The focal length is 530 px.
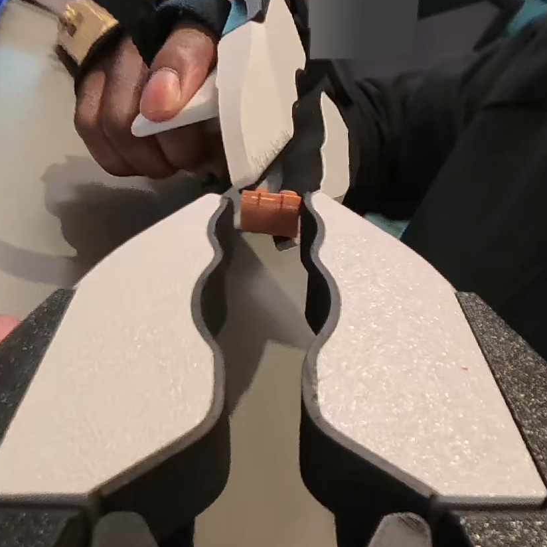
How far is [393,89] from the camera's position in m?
0.429

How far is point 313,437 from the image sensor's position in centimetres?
7.3

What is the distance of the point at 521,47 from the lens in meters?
0.374

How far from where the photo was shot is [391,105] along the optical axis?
42.2 cm

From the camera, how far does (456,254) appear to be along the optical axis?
0.339 meters

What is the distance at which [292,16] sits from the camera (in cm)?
20.2
